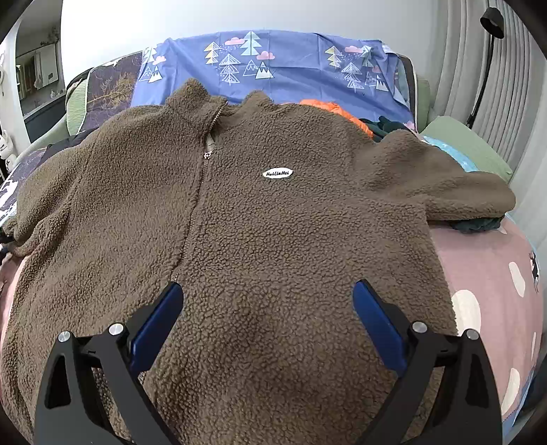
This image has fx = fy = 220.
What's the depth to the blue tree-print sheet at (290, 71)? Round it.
33 in

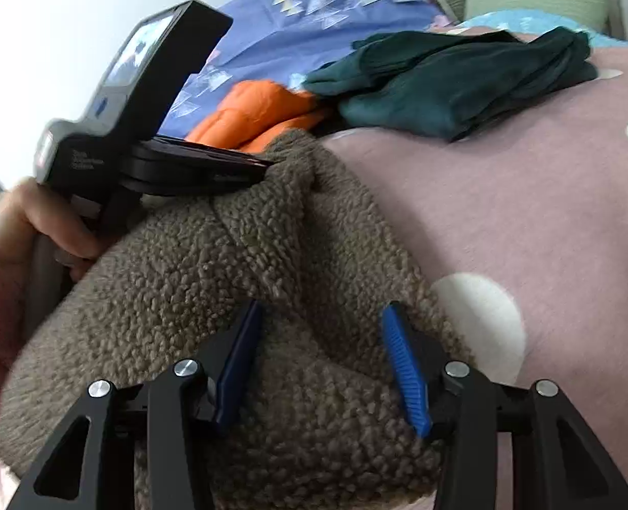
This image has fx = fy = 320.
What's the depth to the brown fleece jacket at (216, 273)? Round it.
5 in

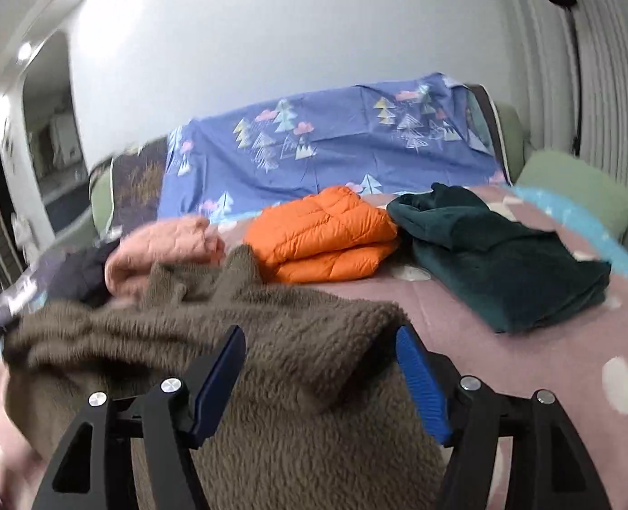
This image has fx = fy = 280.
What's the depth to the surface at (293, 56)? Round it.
41 in

